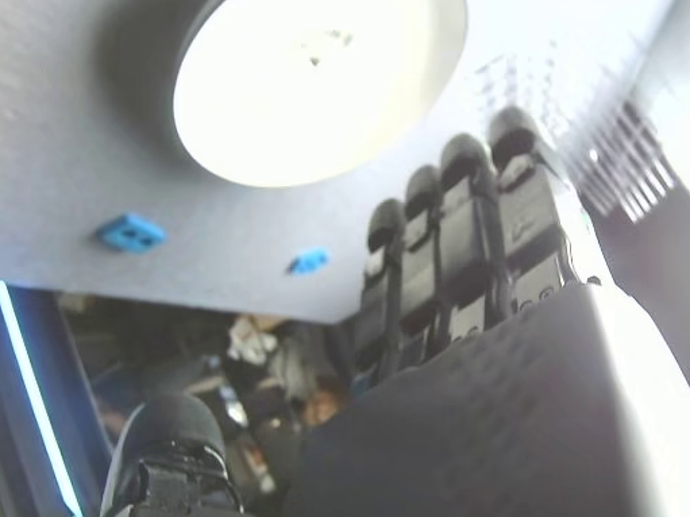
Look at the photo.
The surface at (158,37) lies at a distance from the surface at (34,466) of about 49.3 centimetres.
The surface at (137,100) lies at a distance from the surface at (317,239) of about 29.5 centimetres.
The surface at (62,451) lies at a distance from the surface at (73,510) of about 6.9 centimetres.
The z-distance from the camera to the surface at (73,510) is 51.5 centimetres.
